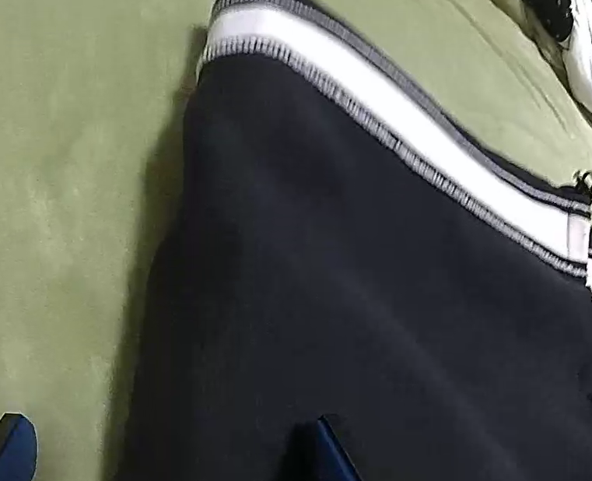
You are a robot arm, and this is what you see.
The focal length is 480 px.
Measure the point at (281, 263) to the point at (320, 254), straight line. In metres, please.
0.017 m.

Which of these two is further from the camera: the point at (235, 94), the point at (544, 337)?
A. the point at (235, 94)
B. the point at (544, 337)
B

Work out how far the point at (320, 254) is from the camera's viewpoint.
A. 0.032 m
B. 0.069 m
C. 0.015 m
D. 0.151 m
D

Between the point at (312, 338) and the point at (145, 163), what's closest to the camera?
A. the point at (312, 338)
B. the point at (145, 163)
A

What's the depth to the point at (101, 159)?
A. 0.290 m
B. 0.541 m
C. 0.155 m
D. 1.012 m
C

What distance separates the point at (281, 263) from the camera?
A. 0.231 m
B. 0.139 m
B

